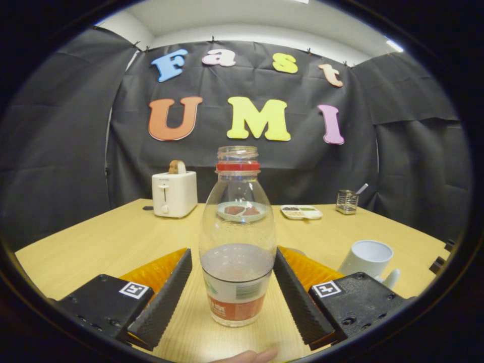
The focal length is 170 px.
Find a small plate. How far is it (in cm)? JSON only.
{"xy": [231, 217], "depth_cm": 10.9}
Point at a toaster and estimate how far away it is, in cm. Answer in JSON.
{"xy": [173, 185], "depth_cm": 50.7}
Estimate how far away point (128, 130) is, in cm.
76.3
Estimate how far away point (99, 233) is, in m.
0.344
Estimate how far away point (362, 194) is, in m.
0.845
